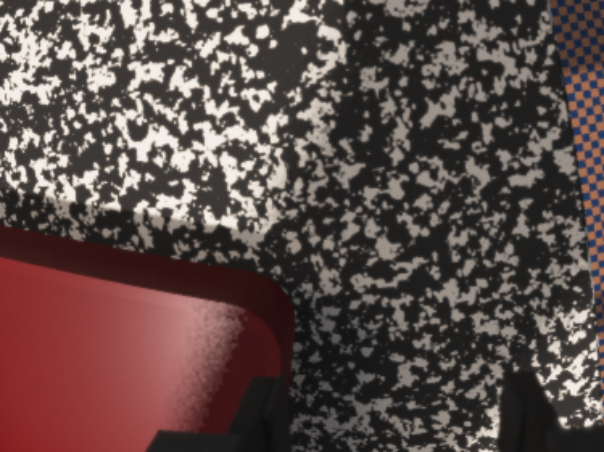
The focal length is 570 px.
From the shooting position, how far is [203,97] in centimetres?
21.0

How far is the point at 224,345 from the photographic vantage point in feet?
0.77

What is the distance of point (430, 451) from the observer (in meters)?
0.24

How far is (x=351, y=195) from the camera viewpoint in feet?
0.69

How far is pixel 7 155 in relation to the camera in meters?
0.23

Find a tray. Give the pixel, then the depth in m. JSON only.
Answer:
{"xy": [68, 362], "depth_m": 0.249}

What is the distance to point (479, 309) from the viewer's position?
216 mm

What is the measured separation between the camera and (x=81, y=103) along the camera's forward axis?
21.8cm
